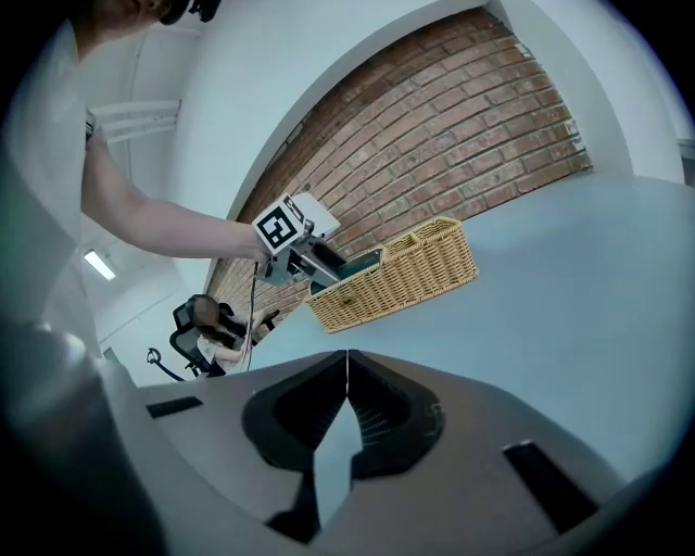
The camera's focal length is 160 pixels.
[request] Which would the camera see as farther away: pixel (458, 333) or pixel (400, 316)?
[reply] pixel (400, 316)
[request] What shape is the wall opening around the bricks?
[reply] A curved arch
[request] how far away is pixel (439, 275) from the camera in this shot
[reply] 228 millimeters
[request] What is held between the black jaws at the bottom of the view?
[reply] Nothing
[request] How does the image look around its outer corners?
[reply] The corners are dark, with the curved distortion of a wide fisheye lens.
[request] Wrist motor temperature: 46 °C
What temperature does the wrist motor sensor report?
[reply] The wrist motor sensor reports 46 °C.
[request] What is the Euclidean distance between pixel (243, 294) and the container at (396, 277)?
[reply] 1824 millimeters
